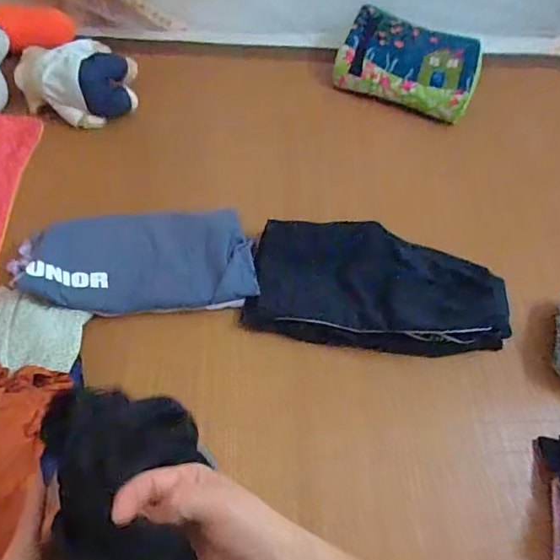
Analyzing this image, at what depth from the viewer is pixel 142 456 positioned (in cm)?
42.1

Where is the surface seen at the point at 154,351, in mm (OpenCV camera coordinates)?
(-220, 125, 878)

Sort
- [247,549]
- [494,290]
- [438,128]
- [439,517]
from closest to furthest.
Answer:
[247,549] < [439,517] < [494,290] < [438,128]

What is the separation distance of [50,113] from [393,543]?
1.11 meters

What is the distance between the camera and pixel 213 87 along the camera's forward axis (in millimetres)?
1242

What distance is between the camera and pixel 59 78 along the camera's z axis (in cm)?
107.8

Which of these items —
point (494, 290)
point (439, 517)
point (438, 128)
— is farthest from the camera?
point (438, 128)

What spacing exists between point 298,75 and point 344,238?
21.99 inches

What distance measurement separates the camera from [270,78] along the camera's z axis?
1.26m

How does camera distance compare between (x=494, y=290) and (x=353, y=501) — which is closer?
(x=353, y=501)

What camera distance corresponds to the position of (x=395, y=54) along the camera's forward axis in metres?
1.27

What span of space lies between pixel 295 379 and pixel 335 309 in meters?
0.15

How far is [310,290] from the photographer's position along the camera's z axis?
921 millimetres

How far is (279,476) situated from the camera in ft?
2.63

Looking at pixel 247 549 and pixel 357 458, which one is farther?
pixel 357 458

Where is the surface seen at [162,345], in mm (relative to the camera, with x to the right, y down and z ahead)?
(-207, 115, 882)

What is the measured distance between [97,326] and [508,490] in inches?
28.86

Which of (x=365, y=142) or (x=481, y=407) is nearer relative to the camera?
(x=481, y=407)

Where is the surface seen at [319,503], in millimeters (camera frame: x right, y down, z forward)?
(62, 355, 798)

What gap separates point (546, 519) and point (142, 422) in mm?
678

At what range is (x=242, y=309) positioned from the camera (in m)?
0.91

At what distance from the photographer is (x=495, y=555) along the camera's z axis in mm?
766

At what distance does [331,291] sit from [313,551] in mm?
627
